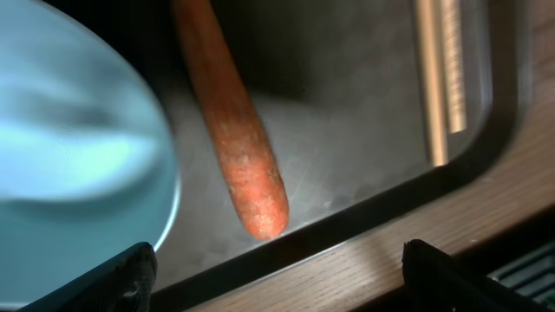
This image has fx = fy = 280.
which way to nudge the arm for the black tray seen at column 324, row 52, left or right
right
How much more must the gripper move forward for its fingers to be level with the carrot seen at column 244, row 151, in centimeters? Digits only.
4.4
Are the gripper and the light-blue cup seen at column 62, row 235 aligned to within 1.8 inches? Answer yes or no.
no
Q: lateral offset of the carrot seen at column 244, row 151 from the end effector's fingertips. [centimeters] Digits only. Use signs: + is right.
-1.5
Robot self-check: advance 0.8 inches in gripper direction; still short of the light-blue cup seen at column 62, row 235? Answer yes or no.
yes
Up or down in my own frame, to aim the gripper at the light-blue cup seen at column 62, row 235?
down
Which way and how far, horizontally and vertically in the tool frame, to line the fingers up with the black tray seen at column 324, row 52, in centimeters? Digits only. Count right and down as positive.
(2.4, -5.7)
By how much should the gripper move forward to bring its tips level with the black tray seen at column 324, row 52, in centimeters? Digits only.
8.3
